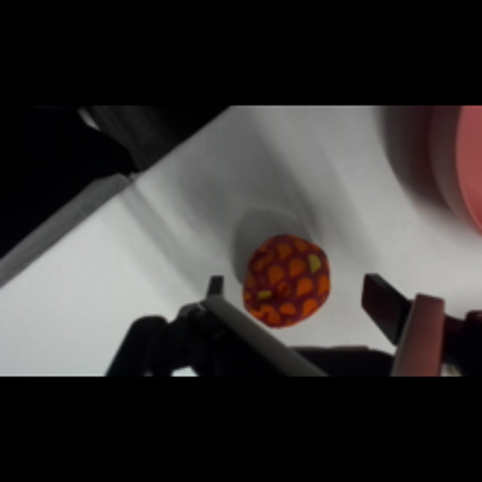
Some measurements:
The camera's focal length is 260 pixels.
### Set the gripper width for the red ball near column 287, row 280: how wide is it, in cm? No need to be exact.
6 centimetres

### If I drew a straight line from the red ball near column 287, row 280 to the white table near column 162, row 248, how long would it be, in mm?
112 millimetres

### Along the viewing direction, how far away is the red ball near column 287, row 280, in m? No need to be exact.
0.17 metres

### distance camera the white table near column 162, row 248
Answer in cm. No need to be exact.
22 centimetres

